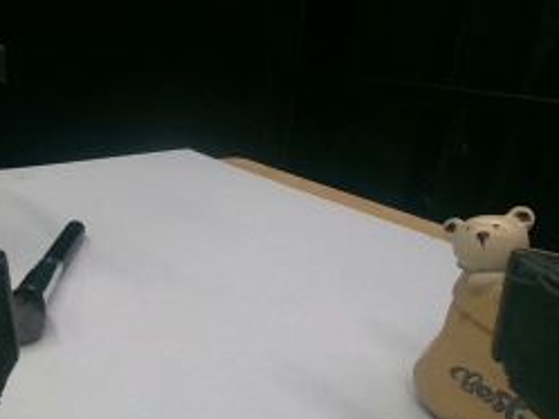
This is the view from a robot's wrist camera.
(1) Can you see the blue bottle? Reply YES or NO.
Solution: NO
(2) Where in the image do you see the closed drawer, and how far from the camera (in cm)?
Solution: Closed drawer not visible
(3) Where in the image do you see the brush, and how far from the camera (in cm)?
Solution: (46, 278), 29.5 cm
